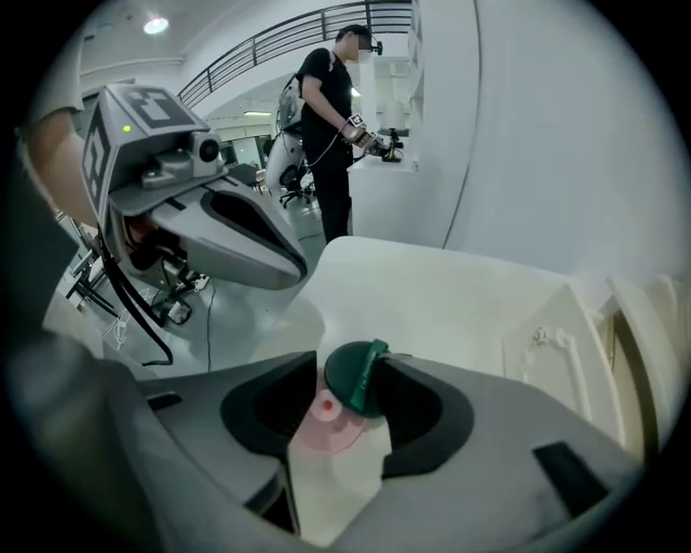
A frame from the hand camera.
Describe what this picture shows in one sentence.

A fisheye view from a grey gripper shows a round green object between its jaws above a pale surface with a pink piece on it, with another gripper to the left and someone in dark clothes standing in the background.

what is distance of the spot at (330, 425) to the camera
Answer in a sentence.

In this image, the depth of the spot at (330, 425) is roughly 80 mm.

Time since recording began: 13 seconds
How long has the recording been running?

13 seconds

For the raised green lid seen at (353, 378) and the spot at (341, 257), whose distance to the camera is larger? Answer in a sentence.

From the camera's viewpoint, the farther of the raised green lid seen at (353, 378) and the spot at (341, 257) is the spot at (341, 257).

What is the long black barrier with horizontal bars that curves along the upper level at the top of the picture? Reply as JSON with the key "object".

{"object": "railing"}

